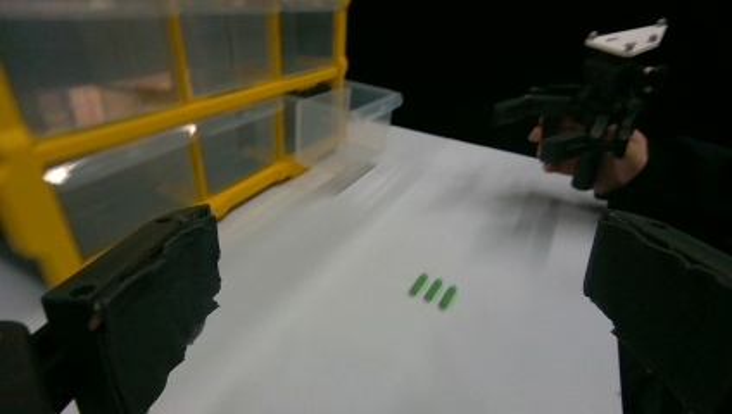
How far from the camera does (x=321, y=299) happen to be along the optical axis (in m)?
0.303

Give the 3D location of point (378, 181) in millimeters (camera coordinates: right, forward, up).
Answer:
(17, 490, 33)

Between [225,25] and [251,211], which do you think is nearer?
[225,25]

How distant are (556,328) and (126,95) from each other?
37.5 centimetres

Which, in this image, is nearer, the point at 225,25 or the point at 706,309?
the point at 706,309

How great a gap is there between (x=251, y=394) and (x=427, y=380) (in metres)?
0.112

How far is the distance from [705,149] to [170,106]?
1.702 ft

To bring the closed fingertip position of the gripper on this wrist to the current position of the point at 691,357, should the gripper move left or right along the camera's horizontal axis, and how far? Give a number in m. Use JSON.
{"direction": "right", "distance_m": 0.047}

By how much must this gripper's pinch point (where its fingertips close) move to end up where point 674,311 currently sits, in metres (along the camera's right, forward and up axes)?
(0.047, -0.045, -0.012)

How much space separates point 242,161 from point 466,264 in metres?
0.255

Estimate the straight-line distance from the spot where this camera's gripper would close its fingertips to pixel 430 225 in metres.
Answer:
0.302

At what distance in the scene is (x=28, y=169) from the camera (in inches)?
8.77

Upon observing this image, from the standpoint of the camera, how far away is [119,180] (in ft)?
0.939

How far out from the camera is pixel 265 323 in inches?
10.90

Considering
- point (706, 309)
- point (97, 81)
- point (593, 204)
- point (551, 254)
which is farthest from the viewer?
point (593, 204)

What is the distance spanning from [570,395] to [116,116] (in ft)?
1.222

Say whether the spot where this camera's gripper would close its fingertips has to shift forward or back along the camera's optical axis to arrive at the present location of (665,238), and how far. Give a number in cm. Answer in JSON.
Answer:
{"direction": "back", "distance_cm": 4.1}

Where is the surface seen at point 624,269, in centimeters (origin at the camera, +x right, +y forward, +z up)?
(5.5, 7.9, -1.3)

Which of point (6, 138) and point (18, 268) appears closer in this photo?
point (6, 138)

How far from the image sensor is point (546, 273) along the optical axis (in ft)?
1.152

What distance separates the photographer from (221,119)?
0.350 m

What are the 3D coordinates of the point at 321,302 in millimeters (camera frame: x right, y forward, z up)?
(-35, 299, -76)

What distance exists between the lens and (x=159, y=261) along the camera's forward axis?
69 mm

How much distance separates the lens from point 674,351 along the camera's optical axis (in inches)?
2.69

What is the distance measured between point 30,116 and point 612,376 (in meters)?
0.418

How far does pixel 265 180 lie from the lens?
434 millimetres

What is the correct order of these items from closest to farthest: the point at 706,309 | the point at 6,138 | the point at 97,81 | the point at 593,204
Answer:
the point at 706,309
the point at 6,138
the point at 97,81
the point at 593,204
